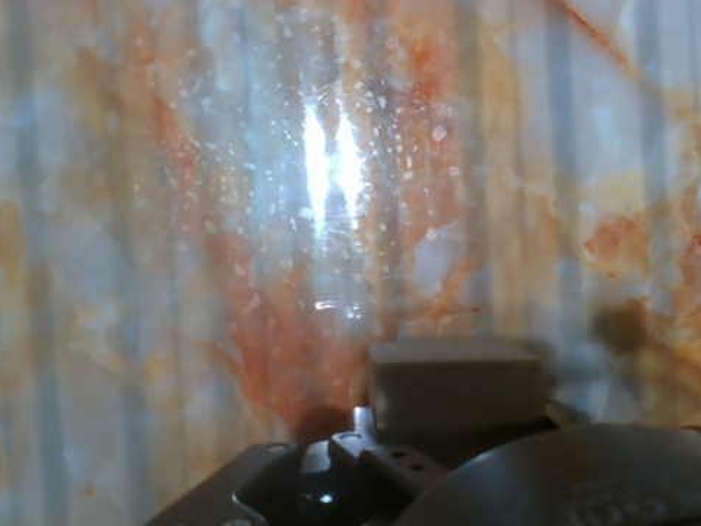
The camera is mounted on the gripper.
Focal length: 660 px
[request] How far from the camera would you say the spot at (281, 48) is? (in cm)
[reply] about 33.7 cm
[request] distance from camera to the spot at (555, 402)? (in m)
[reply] about 0.341 m
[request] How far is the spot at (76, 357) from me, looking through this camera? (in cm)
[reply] about 34.0 cm
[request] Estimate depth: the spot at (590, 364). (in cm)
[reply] about 34.0 cm
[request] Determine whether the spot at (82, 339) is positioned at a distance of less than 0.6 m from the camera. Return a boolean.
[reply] true
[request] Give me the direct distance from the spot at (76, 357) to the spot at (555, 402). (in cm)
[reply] about 24.8 cm
